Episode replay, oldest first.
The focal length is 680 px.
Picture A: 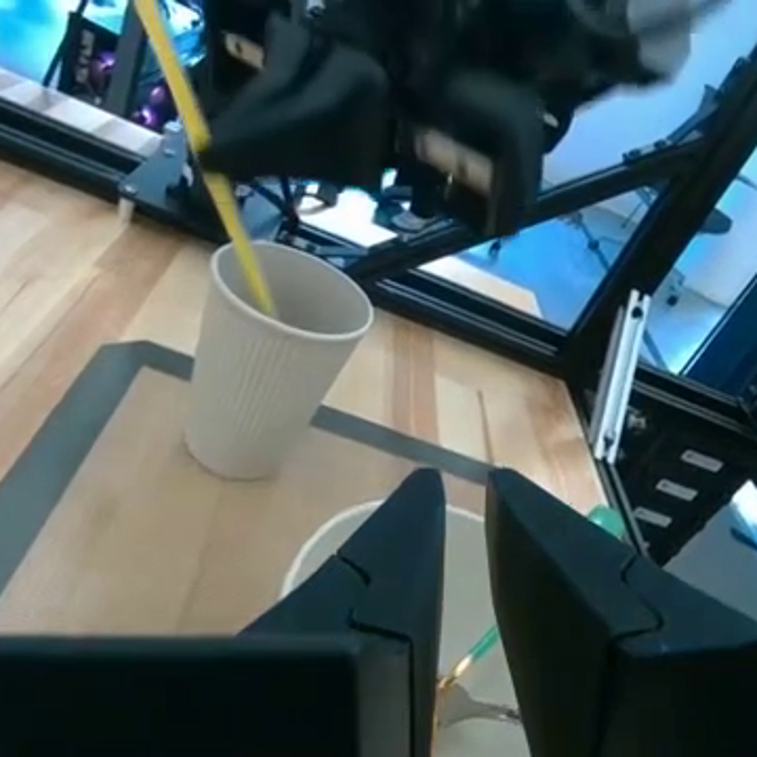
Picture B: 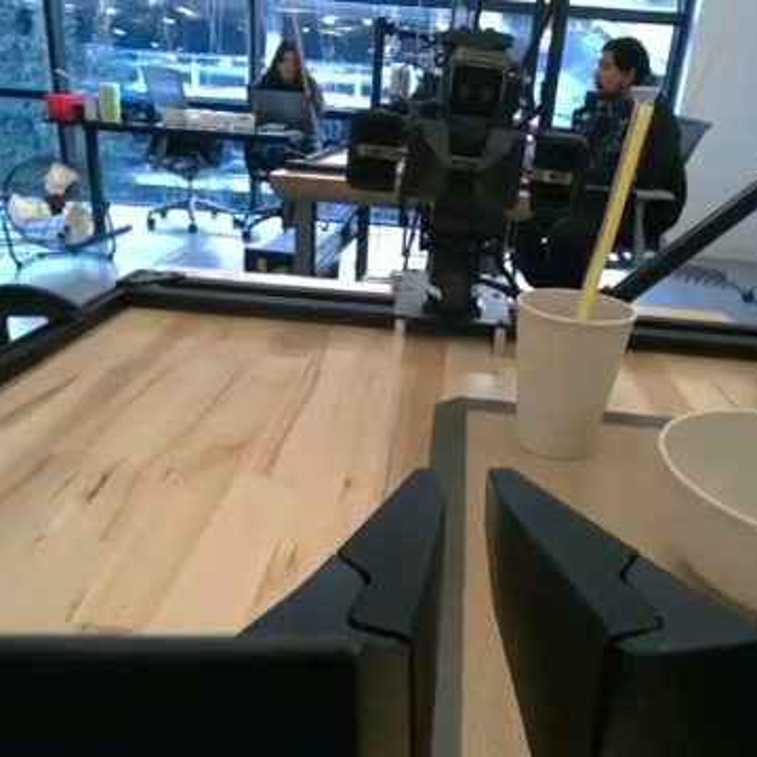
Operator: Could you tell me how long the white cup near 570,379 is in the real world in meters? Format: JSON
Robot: {"answer_m": 0.129}
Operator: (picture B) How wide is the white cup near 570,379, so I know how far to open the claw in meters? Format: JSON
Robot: {"answer_m": 0.071}
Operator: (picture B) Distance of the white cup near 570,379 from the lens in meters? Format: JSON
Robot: {"answer_m": 0.487}
